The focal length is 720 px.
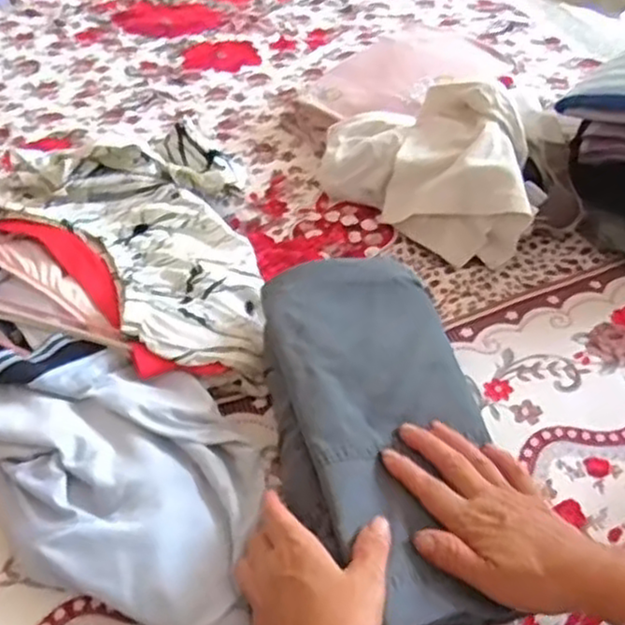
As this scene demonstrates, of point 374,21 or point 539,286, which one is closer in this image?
point 539,286

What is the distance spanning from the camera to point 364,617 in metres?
0.377

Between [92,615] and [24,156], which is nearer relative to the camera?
[92,615]

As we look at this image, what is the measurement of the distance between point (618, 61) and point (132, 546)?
0.627 meters

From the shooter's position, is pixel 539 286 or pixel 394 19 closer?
pixel 539 286

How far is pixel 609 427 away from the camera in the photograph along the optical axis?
21.64 inches

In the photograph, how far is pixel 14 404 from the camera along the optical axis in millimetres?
540

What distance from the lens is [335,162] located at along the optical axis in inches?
30.34

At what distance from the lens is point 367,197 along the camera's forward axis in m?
0.782

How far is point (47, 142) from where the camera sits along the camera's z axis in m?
0.903

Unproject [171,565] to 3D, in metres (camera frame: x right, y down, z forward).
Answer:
(-0.087, 0.157, 0.447)

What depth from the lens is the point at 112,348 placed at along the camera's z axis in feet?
1.944

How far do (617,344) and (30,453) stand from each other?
1.568 ft

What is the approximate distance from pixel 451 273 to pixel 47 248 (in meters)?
0.375

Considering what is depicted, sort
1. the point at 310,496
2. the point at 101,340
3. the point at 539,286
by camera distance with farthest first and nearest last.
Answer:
1. the point at 539,286
2. the point at 101,340
3. the point at 310,496

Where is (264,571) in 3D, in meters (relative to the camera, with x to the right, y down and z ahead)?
(-0.027, 0.150, 0.415)

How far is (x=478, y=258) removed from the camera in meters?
0.702

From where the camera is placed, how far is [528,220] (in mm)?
652

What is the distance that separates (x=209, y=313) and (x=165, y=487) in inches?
6.65

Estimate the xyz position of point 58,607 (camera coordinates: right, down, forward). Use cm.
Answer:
(-15.9, 18.5, 45.4)

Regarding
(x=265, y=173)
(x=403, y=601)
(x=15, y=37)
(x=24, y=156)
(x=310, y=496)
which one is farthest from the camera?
(x=15, y=37)

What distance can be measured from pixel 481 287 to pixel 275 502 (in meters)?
0.324

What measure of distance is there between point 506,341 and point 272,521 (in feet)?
0.924
